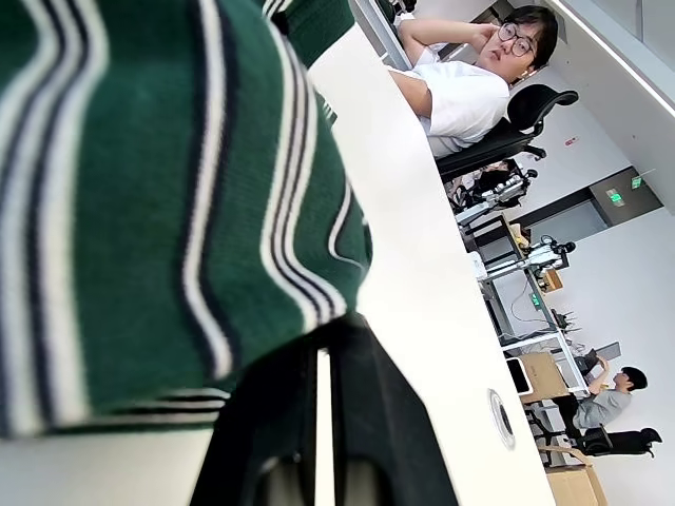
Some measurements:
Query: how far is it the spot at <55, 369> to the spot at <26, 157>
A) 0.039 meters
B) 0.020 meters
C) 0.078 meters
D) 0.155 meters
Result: A
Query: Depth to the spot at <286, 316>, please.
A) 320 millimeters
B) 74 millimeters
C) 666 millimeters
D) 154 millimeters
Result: B
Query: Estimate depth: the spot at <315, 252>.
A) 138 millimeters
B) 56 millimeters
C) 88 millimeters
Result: C
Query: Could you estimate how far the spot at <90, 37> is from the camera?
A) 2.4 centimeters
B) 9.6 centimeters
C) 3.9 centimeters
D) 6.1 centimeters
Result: D
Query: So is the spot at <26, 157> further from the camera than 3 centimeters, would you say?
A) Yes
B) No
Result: A
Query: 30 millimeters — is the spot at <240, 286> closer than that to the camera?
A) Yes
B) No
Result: B
